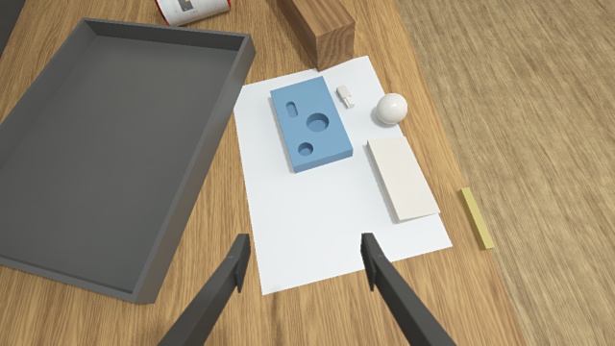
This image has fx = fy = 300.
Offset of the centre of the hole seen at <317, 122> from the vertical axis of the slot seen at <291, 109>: 0.045 m
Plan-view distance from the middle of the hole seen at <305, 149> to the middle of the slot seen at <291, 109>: 0.070 m
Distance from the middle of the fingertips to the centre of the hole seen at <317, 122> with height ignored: 0.214 m
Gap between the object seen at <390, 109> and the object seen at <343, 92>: 0.035 m
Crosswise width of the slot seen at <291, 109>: 0.014 m
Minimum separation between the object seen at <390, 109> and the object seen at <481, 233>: 0.120 m
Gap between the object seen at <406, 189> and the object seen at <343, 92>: 0.069 m
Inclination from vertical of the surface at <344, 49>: 0 deg
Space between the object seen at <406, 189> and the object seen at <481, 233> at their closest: 0.030 m
